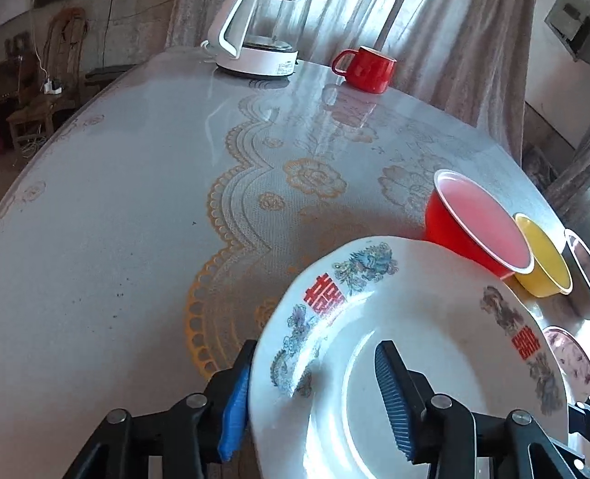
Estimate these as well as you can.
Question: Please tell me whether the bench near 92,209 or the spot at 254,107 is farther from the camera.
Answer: The spot at 254,107

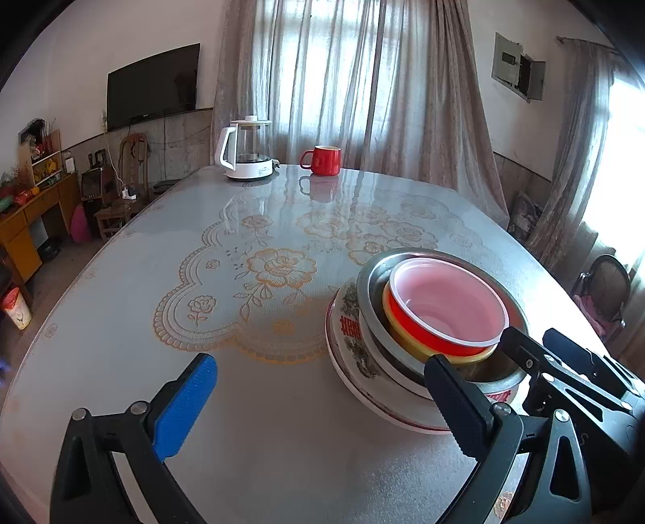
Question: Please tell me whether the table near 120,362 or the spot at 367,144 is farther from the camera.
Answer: The spot at 367,144

